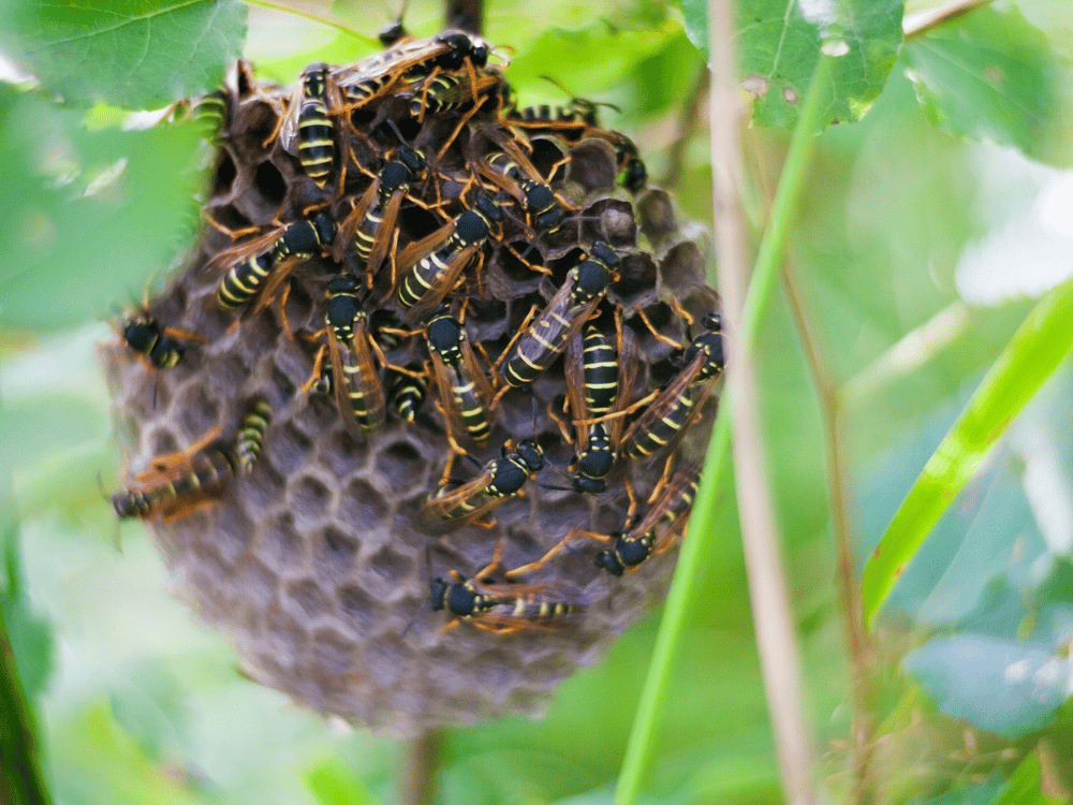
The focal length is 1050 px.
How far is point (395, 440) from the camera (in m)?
0.094
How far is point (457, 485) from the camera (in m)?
0.093
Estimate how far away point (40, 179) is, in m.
0.065
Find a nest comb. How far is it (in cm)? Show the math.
Position in the image: (357, 489)
Edges: (357, 720), (454, 33)
Apparent size = √((454 − 357)² + (720 − 33)²) = 694 px
Real size ≈ 6.2 cm
Depth = focal length × real size ÷ apparent size = 1050 × 6.2 ÷ 694 = 9.4 cm
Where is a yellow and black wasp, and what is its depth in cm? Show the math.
Position in the image: (638, 532)
Edges: (508, 577), (694, 496)
Apparent size = √((694 − 508)² + (577 − 496)²) = 203 px
Real size ≈ 1.8 cm
Depth = focal length × real size ÷ apparent size = 1050 × 1.8 ÷ 203 = 9.3 cm
